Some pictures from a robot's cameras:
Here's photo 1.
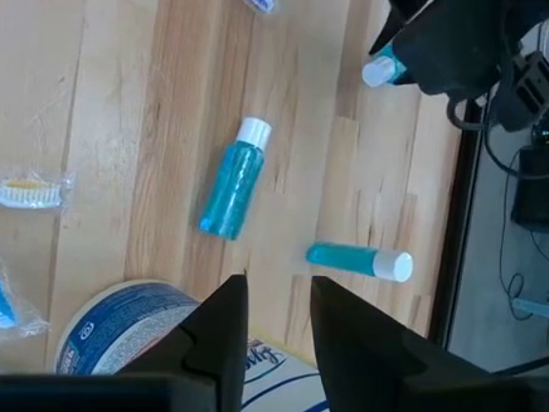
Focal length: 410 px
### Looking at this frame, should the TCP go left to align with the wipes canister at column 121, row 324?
Yep

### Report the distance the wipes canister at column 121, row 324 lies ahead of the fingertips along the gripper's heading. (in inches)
3.4

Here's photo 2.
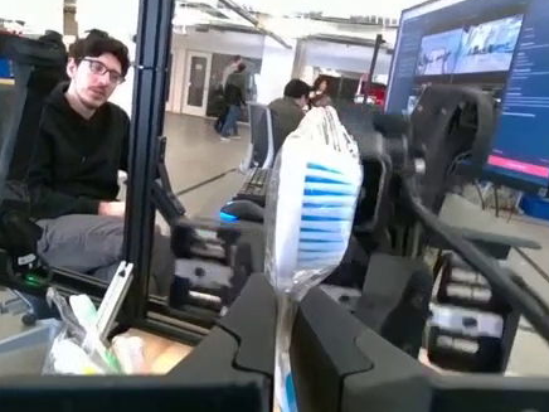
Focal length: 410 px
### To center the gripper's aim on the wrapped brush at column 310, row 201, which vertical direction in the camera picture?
up

